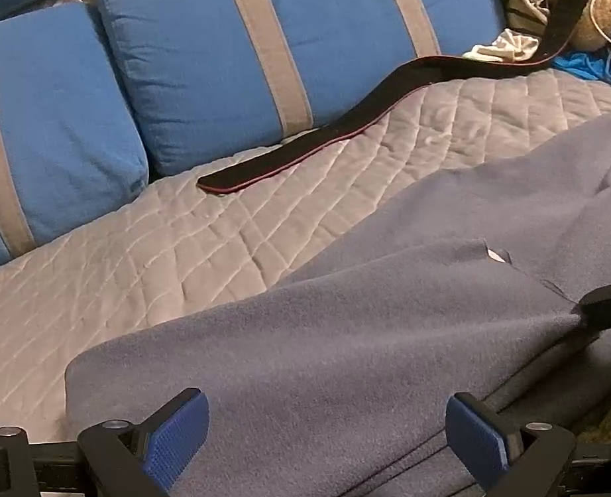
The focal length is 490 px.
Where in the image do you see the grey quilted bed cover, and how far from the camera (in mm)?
(77, 289), 438 mm

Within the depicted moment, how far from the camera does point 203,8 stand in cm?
58.7

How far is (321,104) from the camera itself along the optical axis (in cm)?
64.1

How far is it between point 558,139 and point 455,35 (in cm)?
37.4

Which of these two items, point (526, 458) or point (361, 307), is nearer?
point (526, 458)

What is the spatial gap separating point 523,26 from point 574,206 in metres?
0.510

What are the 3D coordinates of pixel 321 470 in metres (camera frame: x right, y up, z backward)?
(0.006, -0.085, -0.177)

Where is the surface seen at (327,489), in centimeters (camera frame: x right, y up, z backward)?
(0.8, -9.1, -17.2)

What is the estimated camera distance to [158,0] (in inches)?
22.67

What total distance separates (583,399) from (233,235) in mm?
335

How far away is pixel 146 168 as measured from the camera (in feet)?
2.026

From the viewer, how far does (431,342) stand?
0.695 ft

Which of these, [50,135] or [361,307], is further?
[50,135]

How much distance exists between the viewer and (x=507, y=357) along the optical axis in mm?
198

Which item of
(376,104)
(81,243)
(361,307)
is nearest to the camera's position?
(361,307)

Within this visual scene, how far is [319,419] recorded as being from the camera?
7.61 inches

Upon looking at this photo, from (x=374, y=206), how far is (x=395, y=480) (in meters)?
0.281

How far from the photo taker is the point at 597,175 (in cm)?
34.1
